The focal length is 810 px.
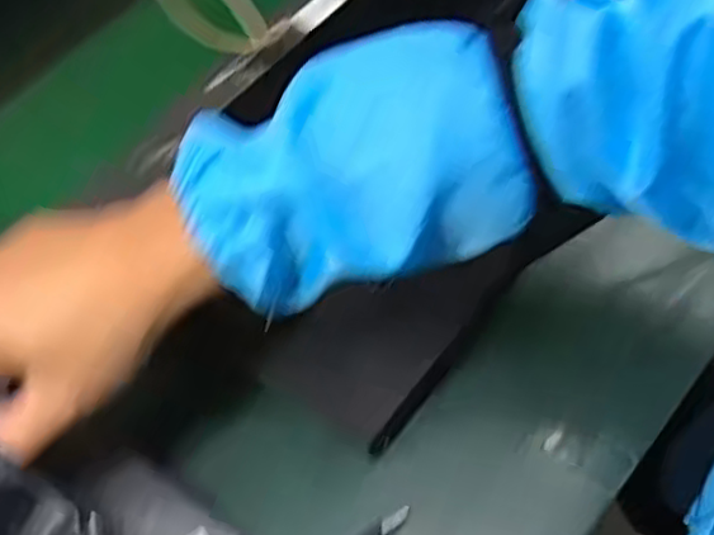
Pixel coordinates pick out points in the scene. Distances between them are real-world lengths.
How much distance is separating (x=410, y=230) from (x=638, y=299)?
21.9 cm

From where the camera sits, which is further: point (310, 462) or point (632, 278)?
point (632, 278)

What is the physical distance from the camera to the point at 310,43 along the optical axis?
0.639 m

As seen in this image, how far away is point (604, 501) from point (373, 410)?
139 mm

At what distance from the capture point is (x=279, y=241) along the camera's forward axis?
36.6 centimetres

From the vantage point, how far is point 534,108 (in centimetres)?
35.4

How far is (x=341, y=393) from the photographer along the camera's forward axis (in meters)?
0.467

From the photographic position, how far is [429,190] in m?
0.363

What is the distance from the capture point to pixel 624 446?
436mm

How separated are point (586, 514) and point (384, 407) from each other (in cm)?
12.7

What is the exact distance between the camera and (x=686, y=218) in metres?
0.372

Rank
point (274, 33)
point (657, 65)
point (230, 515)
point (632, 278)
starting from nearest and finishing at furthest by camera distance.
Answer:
point (657, 65)
point (230, 515)
point (632, 278)
point (274, 33)

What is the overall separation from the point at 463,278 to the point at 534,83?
12.1 cm

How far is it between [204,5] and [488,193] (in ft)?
1.012

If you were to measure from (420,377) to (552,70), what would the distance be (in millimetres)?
186

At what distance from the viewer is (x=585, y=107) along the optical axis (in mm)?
344

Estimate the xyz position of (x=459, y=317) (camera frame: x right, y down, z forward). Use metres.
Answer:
(0.056, 0.027, 0.442)

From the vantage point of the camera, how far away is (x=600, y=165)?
35.4 cm

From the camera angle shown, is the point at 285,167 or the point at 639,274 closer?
the point at 285,167

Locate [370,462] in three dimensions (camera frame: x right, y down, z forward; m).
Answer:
(0.008, 0.111, 0.461)

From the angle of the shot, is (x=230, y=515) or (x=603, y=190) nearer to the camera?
(x=603, y=190)

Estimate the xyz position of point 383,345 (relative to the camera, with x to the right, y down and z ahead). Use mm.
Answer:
(15, 44, 459)

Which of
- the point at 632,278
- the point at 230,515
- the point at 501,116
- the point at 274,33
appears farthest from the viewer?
the point at 274,33
